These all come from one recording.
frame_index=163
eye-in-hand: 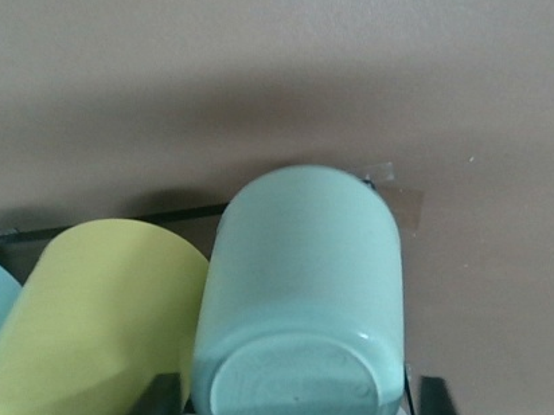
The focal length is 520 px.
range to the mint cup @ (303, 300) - 13.7 cm
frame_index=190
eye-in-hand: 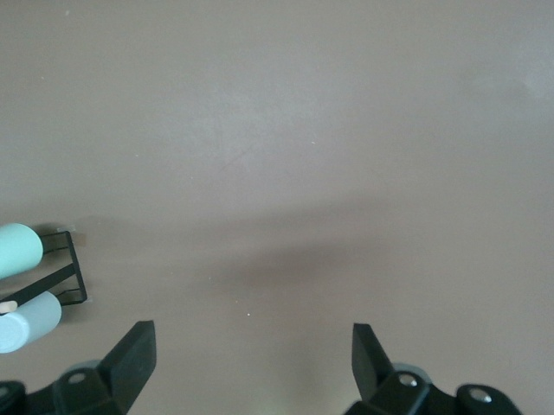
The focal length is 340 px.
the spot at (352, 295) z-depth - 62.5 cm
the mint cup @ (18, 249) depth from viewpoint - 47.3 cm
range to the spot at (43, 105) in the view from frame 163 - 27.8 cm
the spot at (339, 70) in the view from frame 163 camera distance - 25.9 cm
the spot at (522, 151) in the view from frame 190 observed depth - 60.1 cm
